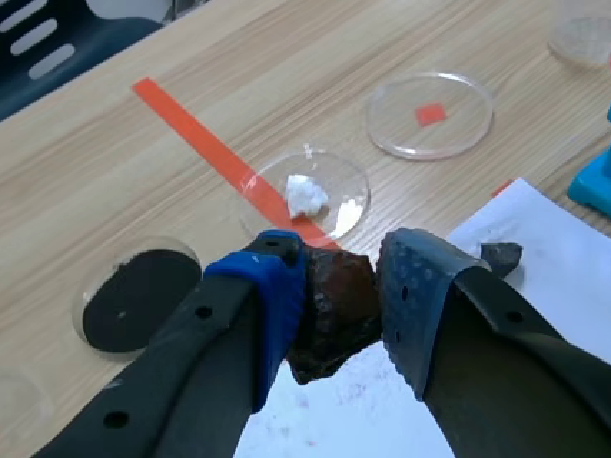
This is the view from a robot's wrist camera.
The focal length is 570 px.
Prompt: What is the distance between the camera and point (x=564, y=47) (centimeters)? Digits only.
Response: 43.4

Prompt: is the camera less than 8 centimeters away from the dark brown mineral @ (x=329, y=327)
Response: no

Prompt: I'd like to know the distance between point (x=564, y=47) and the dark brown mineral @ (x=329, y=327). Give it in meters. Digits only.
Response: 0.386

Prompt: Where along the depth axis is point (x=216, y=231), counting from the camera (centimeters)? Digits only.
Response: 39.4

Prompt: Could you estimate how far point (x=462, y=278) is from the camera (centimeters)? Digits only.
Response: 11.0

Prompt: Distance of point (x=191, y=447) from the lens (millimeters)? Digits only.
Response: 84

